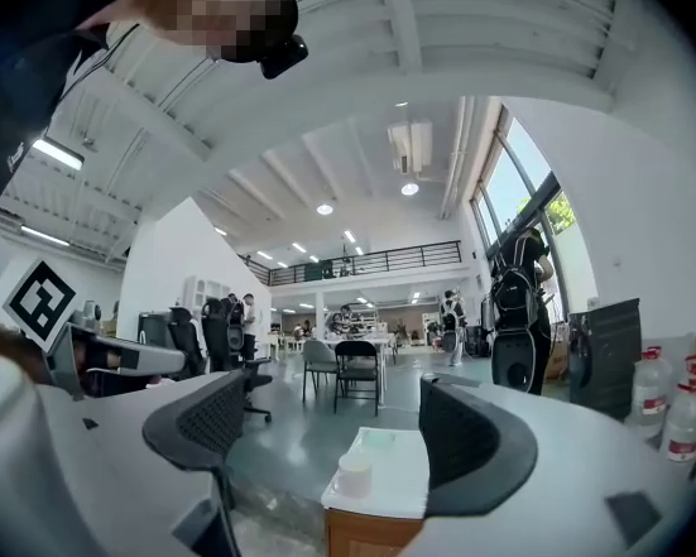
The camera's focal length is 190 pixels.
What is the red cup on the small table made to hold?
The cup is white, not red.

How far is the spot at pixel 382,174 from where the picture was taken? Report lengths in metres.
5.38 metres.

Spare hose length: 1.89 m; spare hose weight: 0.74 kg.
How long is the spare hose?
1.89 m

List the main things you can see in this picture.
A cup on a small table, chairs, several people, plastic bottles, ceiling lights, large windows and a balcony railing.

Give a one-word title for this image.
Workshop

